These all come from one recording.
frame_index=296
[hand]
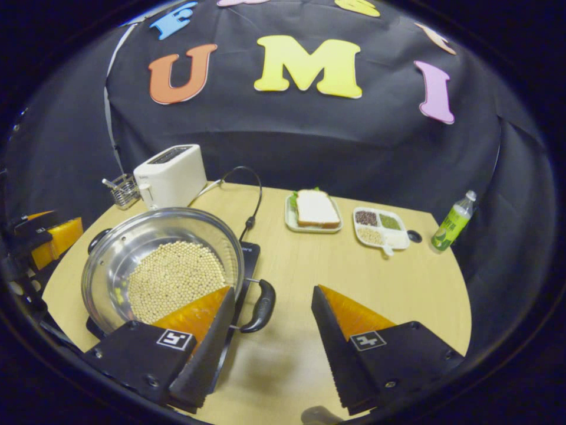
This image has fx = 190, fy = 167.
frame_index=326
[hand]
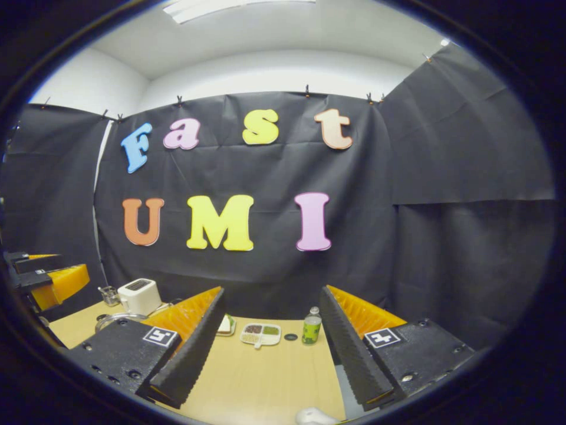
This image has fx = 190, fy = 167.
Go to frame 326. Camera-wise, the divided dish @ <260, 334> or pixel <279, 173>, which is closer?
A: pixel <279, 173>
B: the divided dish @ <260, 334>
B
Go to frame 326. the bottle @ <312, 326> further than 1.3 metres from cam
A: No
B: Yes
A
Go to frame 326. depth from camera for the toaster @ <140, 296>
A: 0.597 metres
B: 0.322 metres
A
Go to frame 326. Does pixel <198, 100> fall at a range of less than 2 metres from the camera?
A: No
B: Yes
B
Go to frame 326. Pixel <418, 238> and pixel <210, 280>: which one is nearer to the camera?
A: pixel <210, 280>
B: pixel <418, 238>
B
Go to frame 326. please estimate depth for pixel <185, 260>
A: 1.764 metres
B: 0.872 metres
B
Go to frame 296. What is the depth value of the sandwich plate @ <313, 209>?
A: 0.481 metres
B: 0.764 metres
A
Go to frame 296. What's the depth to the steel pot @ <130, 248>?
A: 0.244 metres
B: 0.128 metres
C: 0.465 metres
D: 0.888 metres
A
